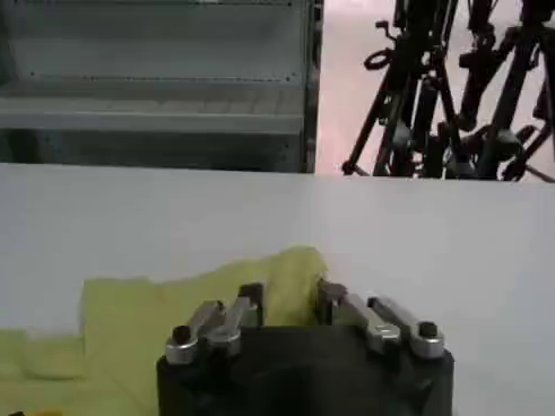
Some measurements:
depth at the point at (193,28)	39.4 in
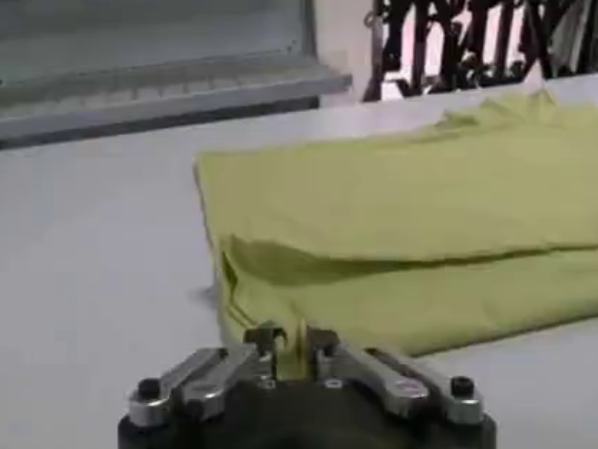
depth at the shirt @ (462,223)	13.3 in
